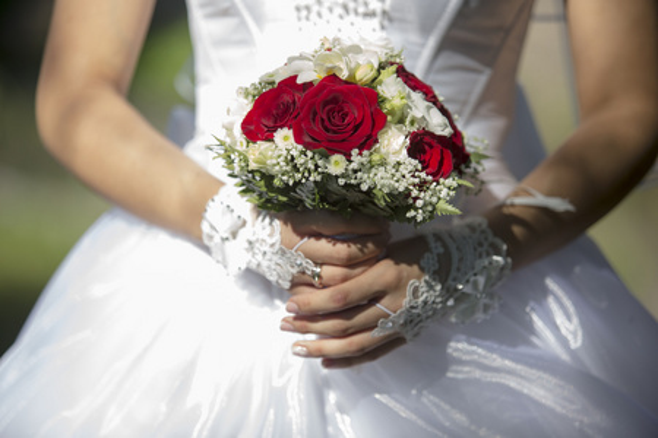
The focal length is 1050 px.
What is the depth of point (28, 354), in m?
0.948
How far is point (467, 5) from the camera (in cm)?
99.5
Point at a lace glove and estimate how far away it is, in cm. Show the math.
Pixel: (458, 281)
Edges: (373, 335), (497, 238)
Size in the image = √((497 − 373)² + (335 − 238)²) = 157 px
True size ≈ 13.3 cm
Depth = focal length × true size ÷ size in the image = 1050 × 13.3 ÷ 157 = 88.9 cm
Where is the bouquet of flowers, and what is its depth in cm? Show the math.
Pixel: (347, 137)
Edges: (230, 120), (481, 155)
Size in the image = √((481 − 230)² + (155 − 120)²) = 253 px
True size ≈ 19.0 cm
Depth = focal length × true size ÷ size in the image = 1050 × 19.0 ÷ 253 = 78.9 cm
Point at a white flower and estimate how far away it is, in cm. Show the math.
Pixel: (427, 114)
Edges: (407, 94), (448, 136)
Size in the image = √((448 − 407)² + (136 − 94)²) = 59 px
True size ≈ 4.5 cm
Depth = focal length × true size ÷ size in the image = 1050 × 4.5 ÷ 59 = 80.1 cm
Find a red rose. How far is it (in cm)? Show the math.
Pixel: (338, 117)
Edges: (293, 123), (385, 114)
Size in the image = √((385 − 293)² + (123 − 114)²) = 92 px
True size ≈ 6.8 cm
Depth = focal length × true size ÷ size in the image = 1050 × 6.8 ÷ 92 = 77.6 cm
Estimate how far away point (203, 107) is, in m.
1.062
